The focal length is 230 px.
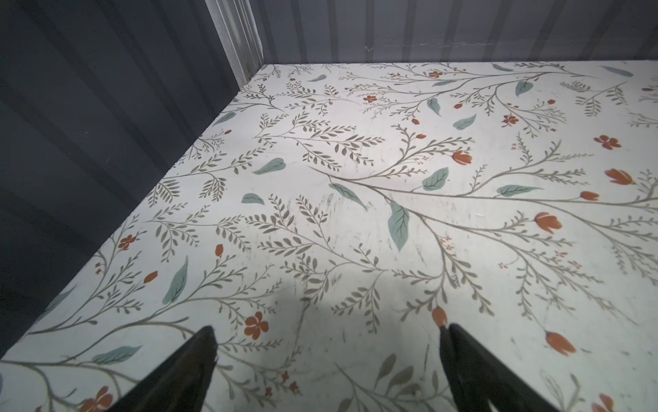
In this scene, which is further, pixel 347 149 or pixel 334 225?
pixel 347 149

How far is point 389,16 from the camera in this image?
0.322 m

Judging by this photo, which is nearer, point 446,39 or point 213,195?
point 213,195

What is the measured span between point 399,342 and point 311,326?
50 millimetres

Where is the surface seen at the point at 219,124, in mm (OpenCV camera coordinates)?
(-136, -95, 286)

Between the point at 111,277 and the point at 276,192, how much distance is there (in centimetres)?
13.6

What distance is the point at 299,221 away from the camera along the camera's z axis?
0.596 feet

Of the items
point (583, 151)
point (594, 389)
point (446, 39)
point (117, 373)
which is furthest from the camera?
point (446, 39)

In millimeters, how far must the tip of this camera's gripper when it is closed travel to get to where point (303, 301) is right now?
53

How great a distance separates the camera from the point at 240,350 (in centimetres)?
13.3

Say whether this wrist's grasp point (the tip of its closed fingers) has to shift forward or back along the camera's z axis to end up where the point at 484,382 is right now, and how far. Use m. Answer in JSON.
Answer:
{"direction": "back", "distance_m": 0.025}

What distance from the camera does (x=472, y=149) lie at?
0.205m

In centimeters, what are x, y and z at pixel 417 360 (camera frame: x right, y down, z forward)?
(4.6, 7.6, 12.0)

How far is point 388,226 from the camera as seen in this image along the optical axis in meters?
0.169

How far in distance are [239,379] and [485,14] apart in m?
0.434

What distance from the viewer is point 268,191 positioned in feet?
0.675

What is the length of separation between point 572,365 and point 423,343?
69mm

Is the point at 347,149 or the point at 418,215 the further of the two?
the point at 347,149

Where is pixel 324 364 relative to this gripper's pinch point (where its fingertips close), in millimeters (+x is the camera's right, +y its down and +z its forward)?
(-2, 30, 29)

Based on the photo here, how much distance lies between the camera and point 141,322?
0.492 feet

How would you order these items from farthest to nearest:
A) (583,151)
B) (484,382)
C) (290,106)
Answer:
(290,106)
(583,151)
(484,382)

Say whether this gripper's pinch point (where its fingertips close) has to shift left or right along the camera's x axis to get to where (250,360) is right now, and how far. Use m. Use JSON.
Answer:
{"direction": "left", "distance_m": 0.045}

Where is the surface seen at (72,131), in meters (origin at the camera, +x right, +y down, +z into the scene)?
(-0.252, -0.068, 0.226)

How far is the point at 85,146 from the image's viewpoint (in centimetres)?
23.6

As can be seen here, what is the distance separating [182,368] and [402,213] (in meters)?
0.150

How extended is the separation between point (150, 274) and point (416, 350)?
0.187 meters

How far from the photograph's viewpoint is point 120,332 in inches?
5.81
